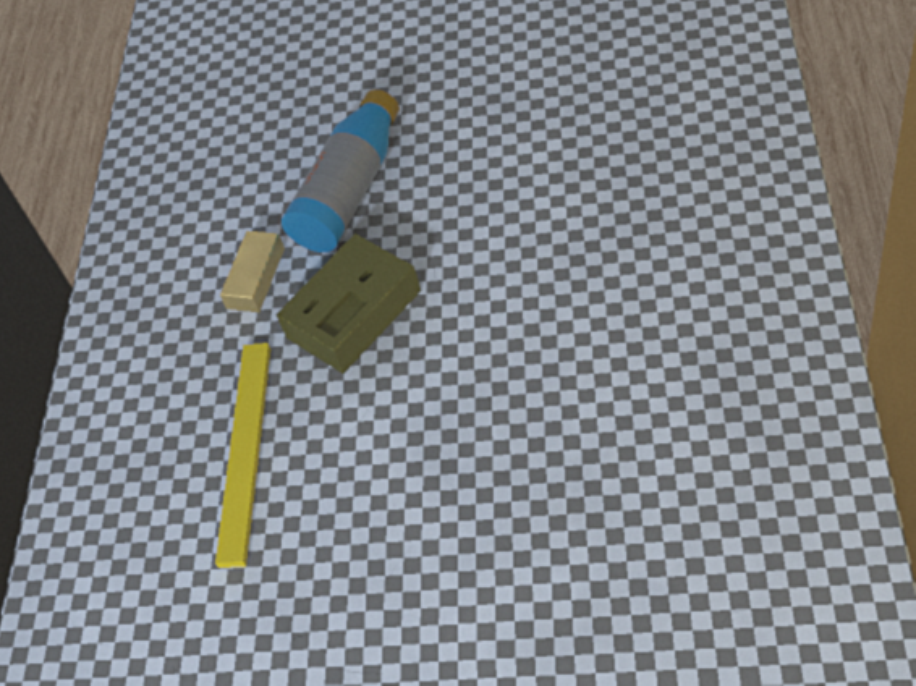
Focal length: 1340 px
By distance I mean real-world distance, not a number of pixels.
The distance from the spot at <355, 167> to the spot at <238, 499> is 273 millimeters.
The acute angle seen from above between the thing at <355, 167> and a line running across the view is 68°.
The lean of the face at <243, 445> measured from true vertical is 90°.
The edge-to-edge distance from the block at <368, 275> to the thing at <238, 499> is 14 millimeters.
